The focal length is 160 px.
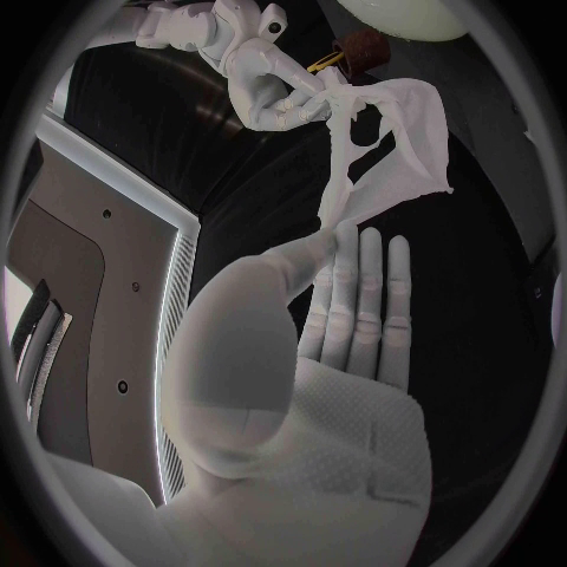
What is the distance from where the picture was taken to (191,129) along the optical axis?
2.663 ft

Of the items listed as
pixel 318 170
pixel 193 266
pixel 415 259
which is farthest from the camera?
pixel 193 266

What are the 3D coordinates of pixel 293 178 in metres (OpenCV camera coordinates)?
(0.044, -0.467, 0.810)

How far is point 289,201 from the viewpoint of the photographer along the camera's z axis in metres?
0.787

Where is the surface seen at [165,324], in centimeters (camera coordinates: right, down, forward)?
(-93.9, 25.0, 103.7)

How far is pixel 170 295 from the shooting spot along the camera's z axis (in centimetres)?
111.3

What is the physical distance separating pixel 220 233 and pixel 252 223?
14.57 inches

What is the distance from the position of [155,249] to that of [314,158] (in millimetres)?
1303

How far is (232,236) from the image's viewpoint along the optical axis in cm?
103.2

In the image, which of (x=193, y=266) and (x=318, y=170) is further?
(x=193, y=266)

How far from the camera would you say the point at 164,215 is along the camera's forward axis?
3.740 ft

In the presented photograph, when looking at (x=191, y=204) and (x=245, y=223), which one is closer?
(x=245, y=223)

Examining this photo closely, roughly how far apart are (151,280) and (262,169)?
108.7 centimetres

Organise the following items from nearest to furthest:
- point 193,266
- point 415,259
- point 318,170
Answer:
point 415,259, point 318,170, point 193,266

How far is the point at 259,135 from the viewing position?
3.107ft

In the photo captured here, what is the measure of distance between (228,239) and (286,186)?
0.497 m

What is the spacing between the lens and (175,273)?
1.180 metres

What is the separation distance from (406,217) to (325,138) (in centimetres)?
58.6

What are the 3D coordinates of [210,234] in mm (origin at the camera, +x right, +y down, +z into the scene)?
(-634, -342, 1248)

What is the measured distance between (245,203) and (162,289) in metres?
0.863

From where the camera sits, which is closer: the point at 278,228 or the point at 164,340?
the point at 278,228

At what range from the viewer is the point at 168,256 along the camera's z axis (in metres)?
1.145

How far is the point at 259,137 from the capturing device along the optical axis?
965 millimetres
